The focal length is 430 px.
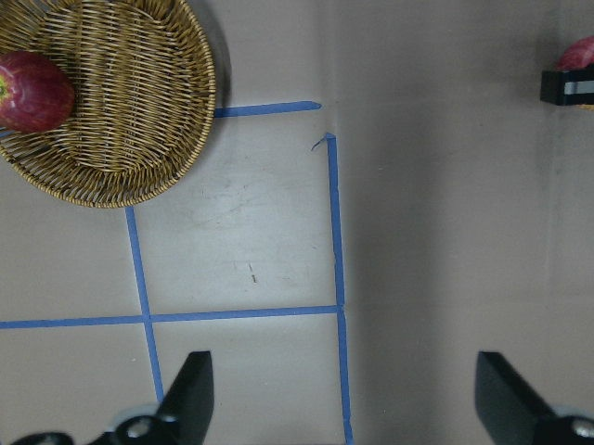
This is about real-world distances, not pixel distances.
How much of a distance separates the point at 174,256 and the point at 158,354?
0.445 feet

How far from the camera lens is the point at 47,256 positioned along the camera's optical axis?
0.520 meters

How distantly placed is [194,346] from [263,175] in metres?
0.234

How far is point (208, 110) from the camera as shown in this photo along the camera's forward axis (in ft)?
1.411

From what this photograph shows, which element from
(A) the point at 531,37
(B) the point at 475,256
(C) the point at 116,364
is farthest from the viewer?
(C) the point at 116,364

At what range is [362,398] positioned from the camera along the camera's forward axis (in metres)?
0.551

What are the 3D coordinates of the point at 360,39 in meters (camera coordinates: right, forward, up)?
(0.057, 0.444, 0.188)

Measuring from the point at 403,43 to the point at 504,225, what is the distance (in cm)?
22.8

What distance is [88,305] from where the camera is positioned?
21.04 inches

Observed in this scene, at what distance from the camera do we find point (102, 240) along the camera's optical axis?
0.512 meters

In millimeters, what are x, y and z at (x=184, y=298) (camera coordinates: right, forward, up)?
(-146, 526, -92)

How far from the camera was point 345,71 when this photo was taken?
45.3 cm

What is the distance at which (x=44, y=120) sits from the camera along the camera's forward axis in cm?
42.2

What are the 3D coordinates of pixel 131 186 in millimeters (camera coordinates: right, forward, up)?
(-189, 472, 38)

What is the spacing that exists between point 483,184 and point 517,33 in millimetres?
155

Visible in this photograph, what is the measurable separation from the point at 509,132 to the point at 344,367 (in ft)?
1.095

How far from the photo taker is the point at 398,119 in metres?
0.462

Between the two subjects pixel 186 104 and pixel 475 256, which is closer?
pixel 186 104

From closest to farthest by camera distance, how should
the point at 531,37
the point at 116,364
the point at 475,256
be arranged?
the point at 531,37 < the point at 475,256 < the point at 116,364

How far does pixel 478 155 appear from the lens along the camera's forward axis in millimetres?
467

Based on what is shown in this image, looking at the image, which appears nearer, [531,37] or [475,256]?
[531,37]

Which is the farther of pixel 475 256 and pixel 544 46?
pixel 475 256

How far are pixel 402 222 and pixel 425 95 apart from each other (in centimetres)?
14.0
